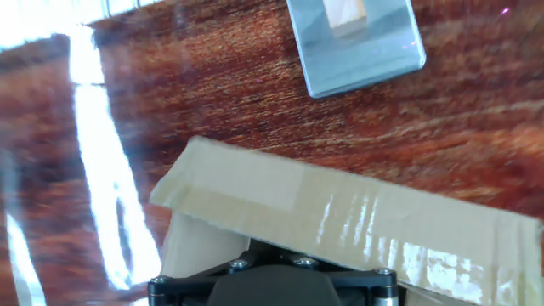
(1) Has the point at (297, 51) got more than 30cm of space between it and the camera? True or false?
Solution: True.
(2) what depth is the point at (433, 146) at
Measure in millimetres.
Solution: Around 346mm.
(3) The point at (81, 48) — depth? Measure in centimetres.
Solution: Around 45.2cm.
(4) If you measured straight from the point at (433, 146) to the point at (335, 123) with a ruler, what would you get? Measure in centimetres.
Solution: Around 9.0cm.
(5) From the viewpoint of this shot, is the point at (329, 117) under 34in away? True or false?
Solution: True.
